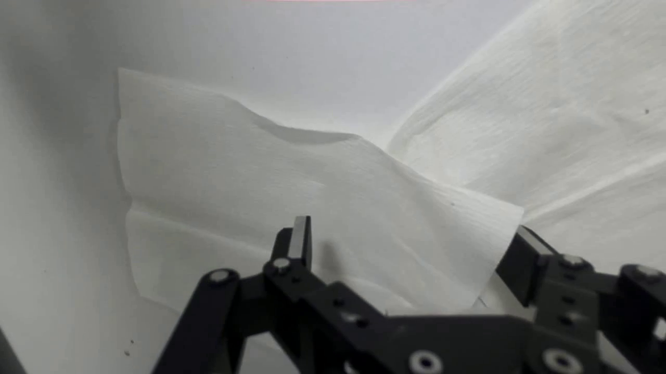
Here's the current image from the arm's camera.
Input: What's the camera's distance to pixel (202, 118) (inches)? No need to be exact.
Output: about 7 in
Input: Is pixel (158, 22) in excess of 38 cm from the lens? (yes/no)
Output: no
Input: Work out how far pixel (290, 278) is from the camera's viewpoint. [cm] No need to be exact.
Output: about 11 cm
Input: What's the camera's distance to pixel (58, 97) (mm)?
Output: about 200 mm
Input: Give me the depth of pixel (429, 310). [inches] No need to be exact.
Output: about 7 in
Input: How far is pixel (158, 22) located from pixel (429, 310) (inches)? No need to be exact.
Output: about 8 in
